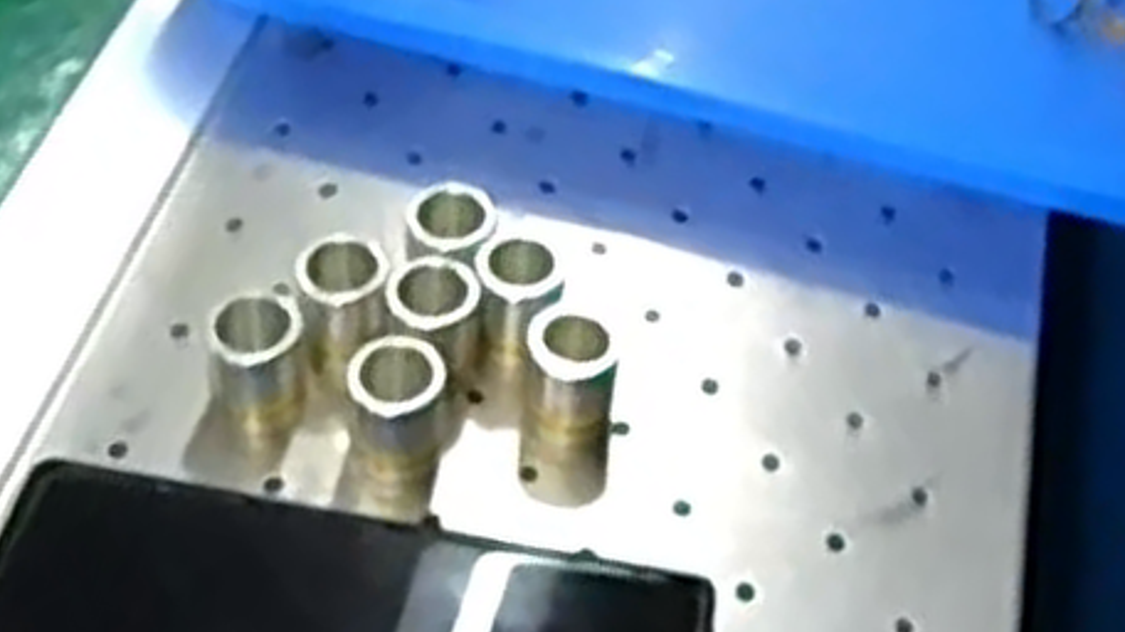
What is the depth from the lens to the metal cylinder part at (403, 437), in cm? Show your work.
Edge pixels: (397, 333), (397, 518)
True span across the view ≈ 4.5 cm
Apparent span = 518 − 333 = 185 px
Focal length ≈ 1860 px
Depth = focal length × true span ÷ apparent span = 1860 × 4.5 ÷ 185 = 45.2 cm
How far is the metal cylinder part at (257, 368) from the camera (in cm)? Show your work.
Edge pixels: (249, 291), (266, 446)
True span across the view ≈ 3.9 cm
Apparent span = √((266 − 249)² + (446 − 291)²) = 156 px
Depth = focal length × true span ÷ apparent span = 1860 × 3.9 ÷ 156 = 46.5 cm
